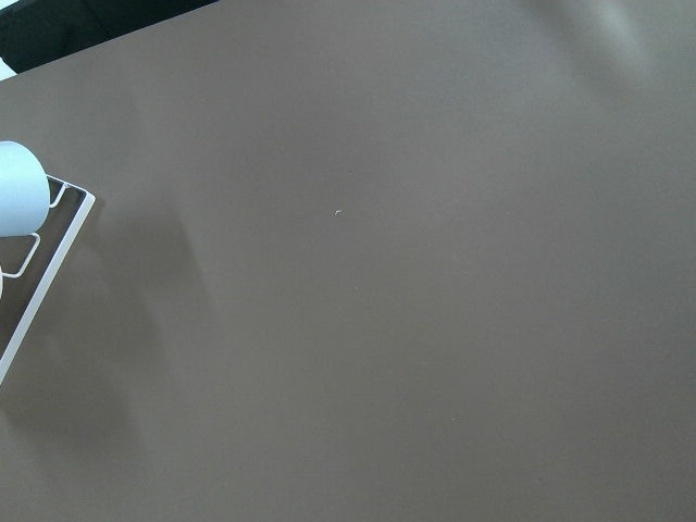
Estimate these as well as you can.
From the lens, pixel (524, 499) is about 42 centimeters away.
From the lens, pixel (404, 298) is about 46 centimeters away.
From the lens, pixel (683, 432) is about 43 centimeters away.
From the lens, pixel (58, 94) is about 51 centimeters away.
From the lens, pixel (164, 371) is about 45 centimeters away.
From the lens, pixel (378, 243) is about 47 centimeters away.
